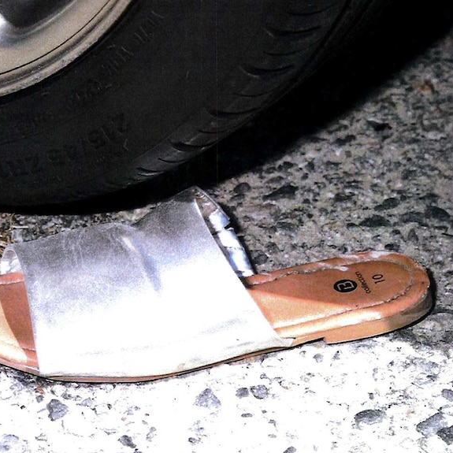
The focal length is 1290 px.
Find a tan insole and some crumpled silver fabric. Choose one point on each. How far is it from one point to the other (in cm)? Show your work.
Tan insole: at (276, 297), depth: about 69.1 cm
Crumpled silver fabric: at (141, 294), depth: about 67.1 cm
Gap across the image: about 7.3 cm
Depth gap = 69.1 - 67.1 = 2.0 cm
Distance = sqrt(gap across the image^2 + depth gap^2) = sqrt(7.3^2 + 2.0^2) = 7.6 cm
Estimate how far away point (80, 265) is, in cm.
68.6
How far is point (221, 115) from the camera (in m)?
0.664
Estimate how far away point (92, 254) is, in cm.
69.1
